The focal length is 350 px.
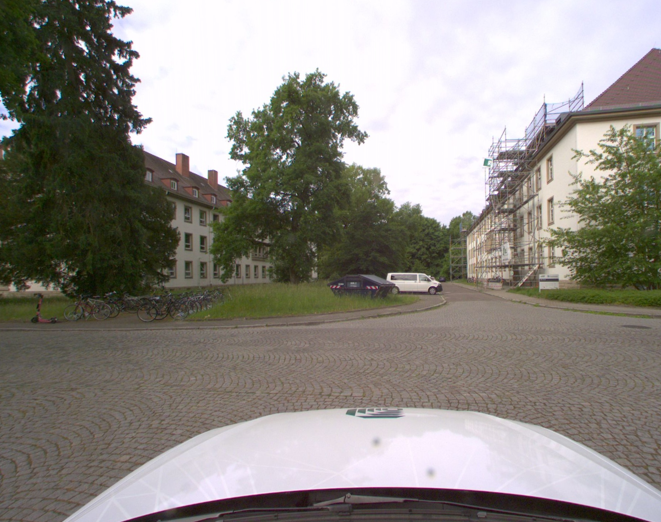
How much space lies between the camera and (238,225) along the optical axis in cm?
3544

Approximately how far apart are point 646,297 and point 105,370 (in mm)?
18827

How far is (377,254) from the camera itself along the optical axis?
48.2 meters

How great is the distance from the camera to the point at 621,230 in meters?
15.9

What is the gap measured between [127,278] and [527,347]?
73.3 ft

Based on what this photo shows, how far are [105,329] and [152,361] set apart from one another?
776 cm

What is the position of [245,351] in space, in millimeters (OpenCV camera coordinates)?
(-1747, 1906, 7566)

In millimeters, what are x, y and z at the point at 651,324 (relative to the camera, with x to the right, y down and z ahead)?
(9602, 1875, 9276)

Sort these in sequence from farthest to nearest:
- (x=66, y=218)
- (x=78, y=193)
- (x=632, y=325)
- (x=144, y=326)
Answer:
1. (x=66, y=218)
2. (x=78, y=193)
3. (x=144, y=326)
4. (x=632, y=325)

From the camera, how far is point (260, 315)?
14.9 m

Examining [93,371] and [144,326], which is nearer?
[93,371]

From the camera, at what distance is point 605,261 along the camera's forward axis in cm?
1598

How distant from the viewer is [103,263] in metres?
21.2

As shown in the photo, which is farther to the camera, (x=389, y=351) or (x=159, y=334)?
(x=159, y=334)

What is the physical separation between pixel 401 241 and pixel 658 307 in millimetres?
45706

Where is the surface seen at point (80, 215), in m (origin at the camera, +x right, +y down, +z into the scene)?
(-14.29, -2.58, 22.20)

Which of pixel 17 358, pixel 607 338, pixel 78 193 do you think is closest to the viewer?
pixel 607 338

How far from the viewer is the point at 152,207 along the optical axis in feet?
88.0

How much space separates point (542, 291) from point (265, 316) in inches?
822

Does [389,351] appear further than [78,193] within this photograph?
No

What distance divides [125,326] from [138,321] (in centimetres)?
131

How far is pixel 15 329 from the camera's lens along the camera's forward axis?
46.8ft

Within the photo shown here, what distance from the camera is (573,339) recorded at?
23.7 feet
